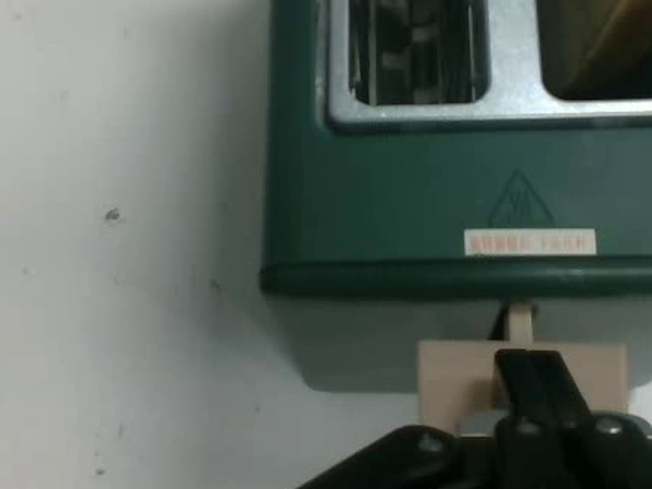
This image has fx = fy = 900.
Answer this for the image: point column 439, row 149 closer to the camera than point column 211, row 33? Answer in JSON.
Answer: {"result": true}
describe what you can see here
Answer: a green toaster with a silver-coloured top frame sits on a white, slightly speckled surface. one of its slots has something brownish in it, and there's a small label with red writing near the edge. a black gripper is at the bottom, by a beige piece that sticks out from the toaster's side.
How far into the scene is point column 311, row 12, counting from the camera in inches? Answer in JSON.
Answer: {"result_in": 9.1}
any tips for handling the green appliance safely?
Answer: keep clear of the slots, they may be hot
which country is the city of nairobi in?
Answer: kenya
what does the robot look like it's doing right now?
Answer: it seems to be working the lever on the toaster with its gripper.
camera to the toaster @ column 515, row 200 distance pls
(in inches) Answer in JSON.
Answer: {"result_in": 8.4}
